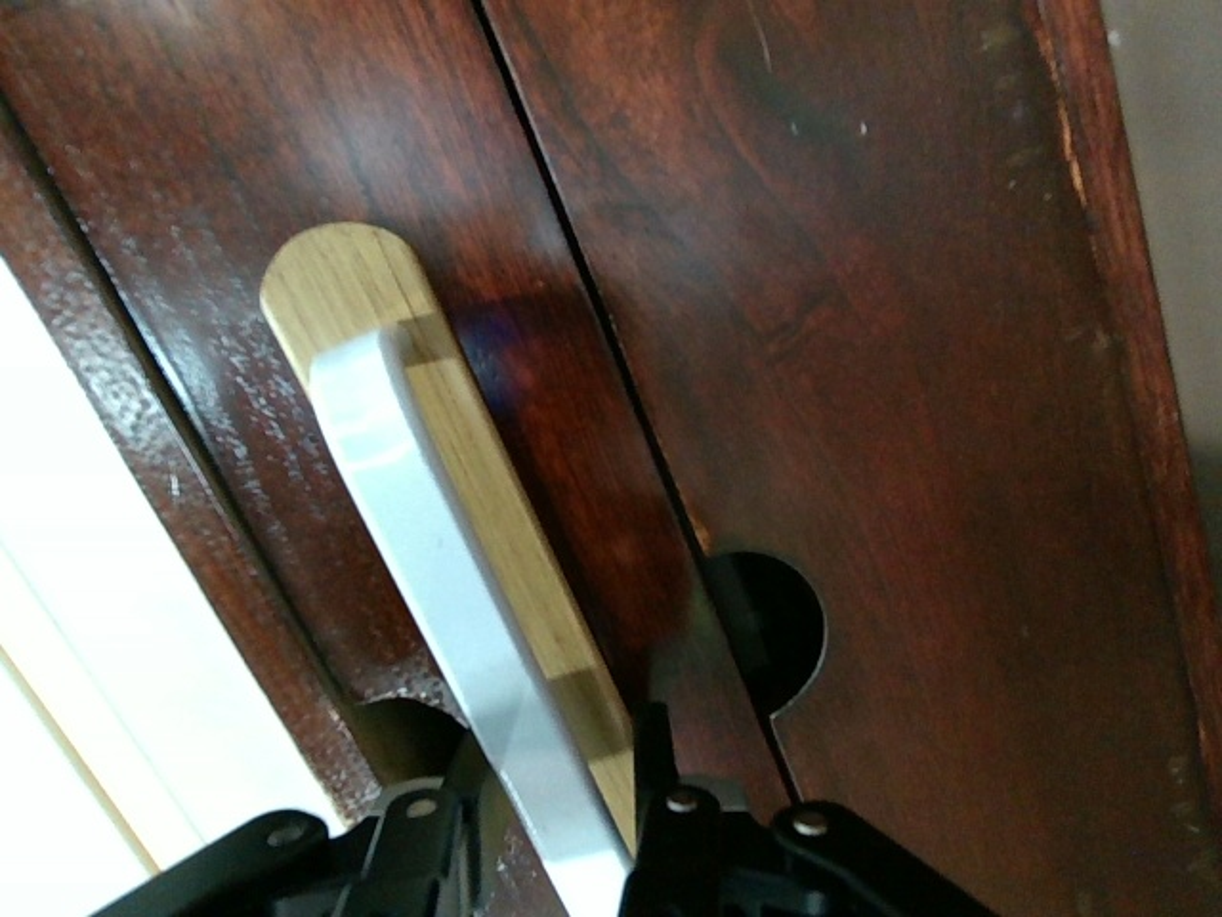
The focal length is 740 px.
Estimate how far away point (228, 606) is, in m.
0.149
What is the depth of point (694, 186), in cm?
13.9
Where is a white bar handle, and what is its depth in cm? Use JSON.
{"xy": [449, 593], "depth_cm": 11.7}
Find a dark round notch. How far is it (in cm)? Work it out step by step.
Pixel: (774, 621)
Opposite edges: (727, 640), (820, 605)
Span in the image = √((820 − 727)² + (640 − 605)²) = 99 px
True span ≈ 2.2 cm
Depth = focal length × true span ÷ span in the image = 740 × 2.2 ÷ 99 = 16.4 cm
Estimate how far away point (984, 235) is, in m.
0.147
